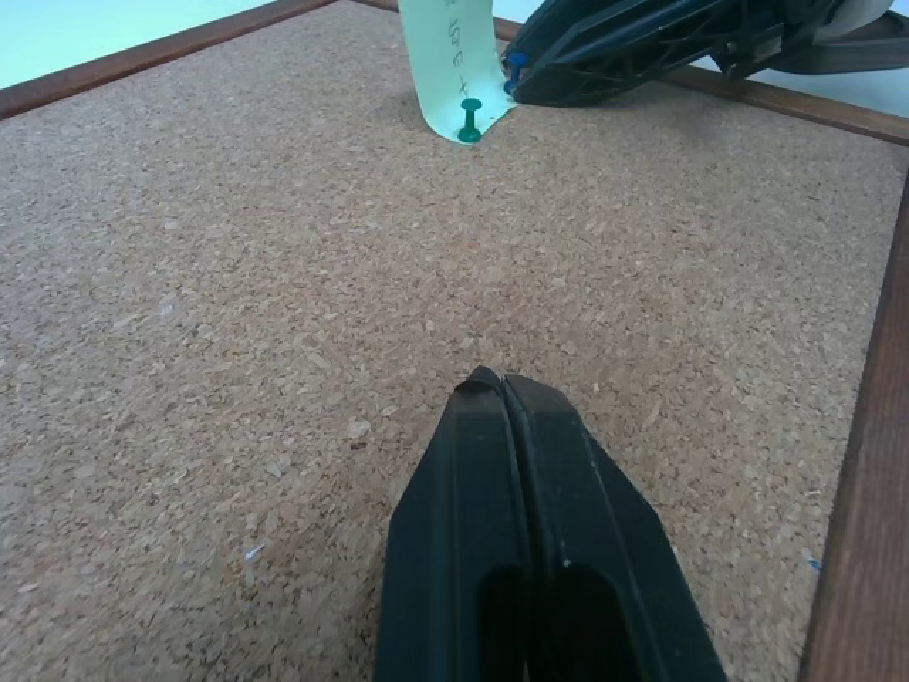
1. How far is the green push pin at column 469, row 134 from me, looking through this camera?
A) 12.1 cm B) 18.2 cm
B) 18.2 cm
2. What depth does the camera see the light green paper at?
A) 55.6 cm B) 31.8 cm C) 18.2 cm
C) 18.2 cm
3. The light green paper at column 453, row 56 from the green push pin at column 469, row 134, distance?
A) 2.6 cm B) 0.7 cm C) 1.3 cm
A) 2.6 cm
